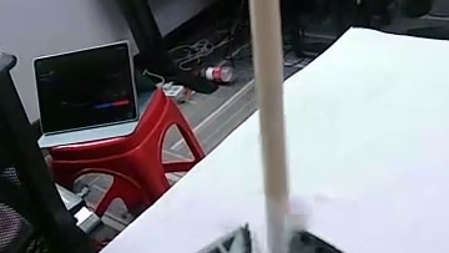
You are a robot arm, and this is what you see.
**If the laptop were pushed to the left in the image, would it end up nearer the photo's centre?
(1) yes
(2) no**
2

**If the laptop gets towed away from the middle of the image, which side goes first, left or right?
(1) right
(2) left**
2

